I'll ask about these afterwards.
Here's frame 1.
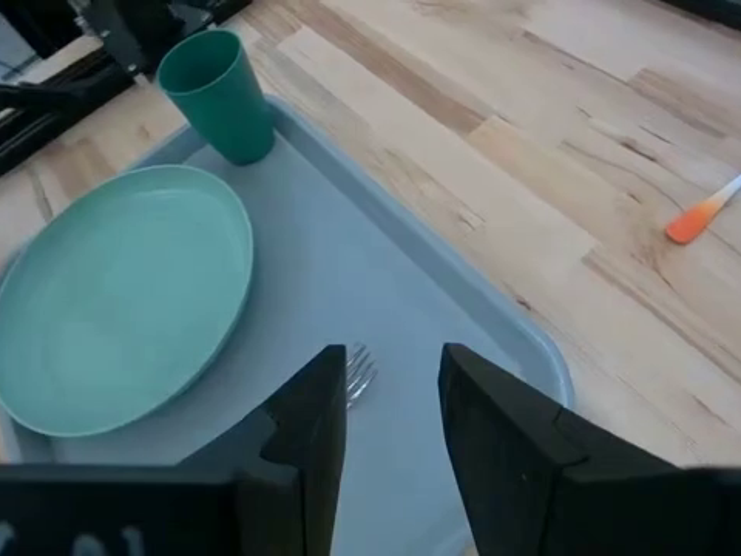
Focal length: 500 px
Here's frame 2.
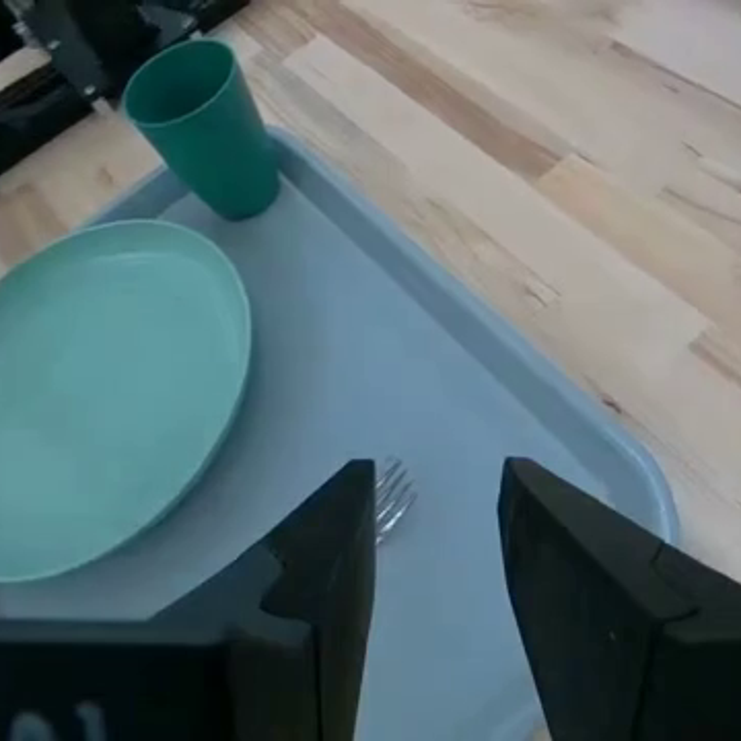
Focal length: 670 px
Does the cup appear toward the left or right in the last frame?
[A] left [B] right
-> A
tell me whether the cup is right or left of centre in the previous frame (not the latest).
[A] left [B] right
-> A
